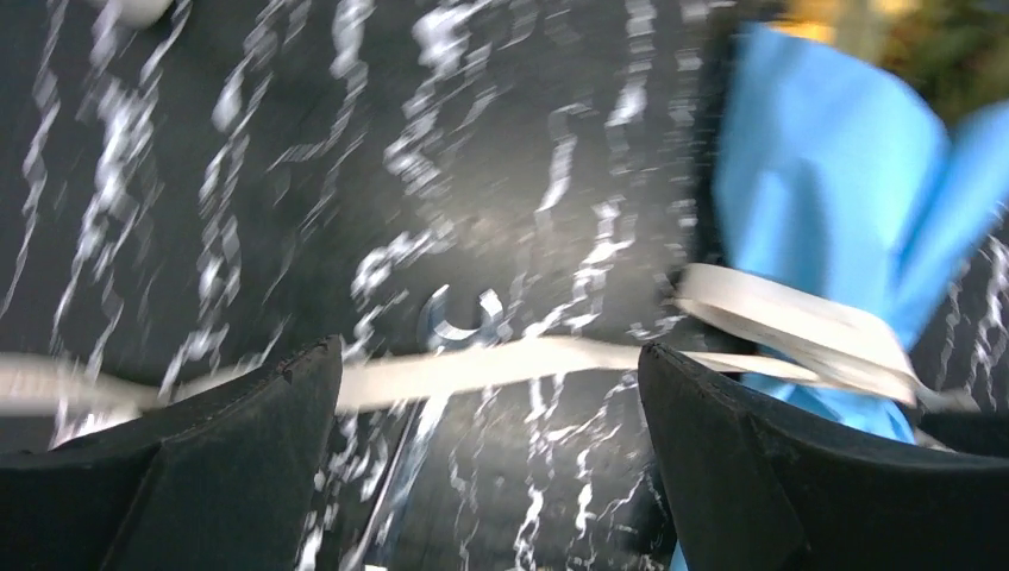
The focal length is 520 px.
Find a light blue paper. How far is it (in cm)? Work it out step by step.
Position in the image: (856, 201)
Edge pixels: (820, 295), (889, 74)
Size in pixels = sqrt((889 - 820)^2 + (295 - 74)^2) = 232 px
Actual size: about 11.9 cm
Distance from the camera = focal length * actual size / size in pixels = 520 * 11.9 / 232 = 26.7 cm
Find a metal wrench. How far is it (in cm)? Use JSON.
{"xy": [443, 338], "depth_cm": 31.6}
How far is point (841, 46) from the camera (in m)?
0.300
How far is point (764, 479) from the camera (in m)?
0.079
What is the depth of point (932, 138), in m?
0.264
